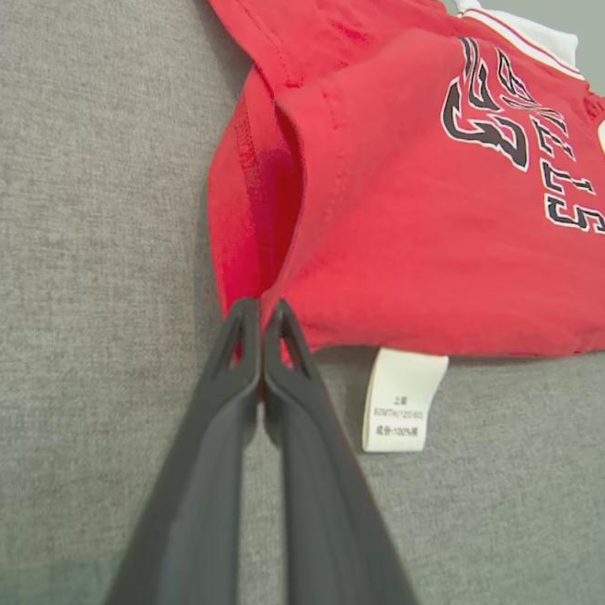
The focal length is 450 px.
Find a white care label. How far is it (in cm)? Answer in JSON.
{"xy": [407, 372], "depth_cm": 15.1}
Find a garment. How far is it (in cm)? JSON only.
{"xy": [440, 207], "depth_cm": 19.9}
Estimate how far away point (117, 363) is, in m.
0.119
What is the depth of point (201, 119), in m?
0.172
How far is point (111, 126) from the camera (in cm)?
15.2
